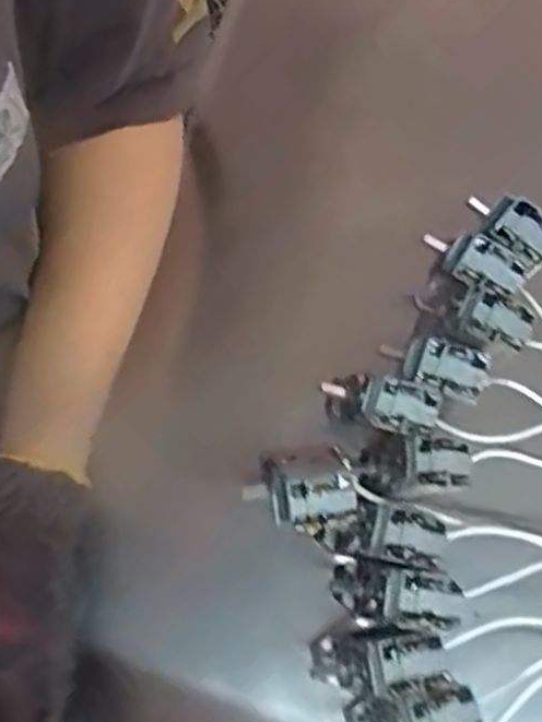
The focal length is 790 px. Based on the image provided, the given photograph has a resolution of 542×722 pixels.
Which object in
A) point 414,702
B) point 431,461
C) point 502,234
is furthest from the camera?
point 502,234

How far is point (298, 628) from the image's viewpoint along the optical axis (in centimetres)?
38.2

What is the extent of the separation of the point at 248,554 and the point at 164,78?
248mm

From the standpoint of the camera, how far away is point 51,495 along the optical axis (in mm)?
331

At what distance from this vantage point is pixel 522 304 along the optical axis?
14.81 inches

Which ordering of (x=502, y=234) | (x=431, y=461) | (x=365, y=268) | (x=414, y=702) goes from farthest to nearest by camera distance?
1. (x=365, y=268)
2. (x=502, y=234)
3. (x=431, y=461)
4. (x=414, y=702)

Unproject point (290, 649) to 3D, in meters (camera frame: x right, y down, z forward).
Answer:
(0.009, 0.140, 0.379)

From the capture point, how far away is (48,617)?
312mm

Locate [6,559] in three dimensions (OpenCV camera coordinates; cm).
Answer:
(-10.6, 7.9, 30.9)

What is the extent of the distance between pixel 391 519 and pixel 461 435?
2.29 inches

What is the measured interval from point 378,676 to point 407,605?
0.031m

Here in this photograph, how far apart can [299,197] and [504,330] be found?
0.553 ft

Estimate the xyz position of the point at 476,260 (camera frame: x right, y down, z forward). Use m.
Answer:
(0.099, -0.048, 0.383)

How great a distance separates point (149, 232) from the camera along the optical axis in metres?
0.402

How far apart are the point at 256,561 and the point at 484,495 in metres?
0.120

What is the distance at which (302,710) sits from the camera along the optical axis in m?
0.366

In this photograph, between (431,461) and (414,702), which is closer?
(414,702)

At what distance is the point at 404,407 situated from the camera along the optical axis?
359mm

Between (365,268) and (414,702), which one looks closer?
(414,702)

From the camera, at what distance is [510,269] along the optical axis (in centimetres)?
38.2

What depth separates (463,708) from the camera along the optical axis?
0.313 m

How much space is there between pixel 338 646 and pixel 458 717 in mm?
64
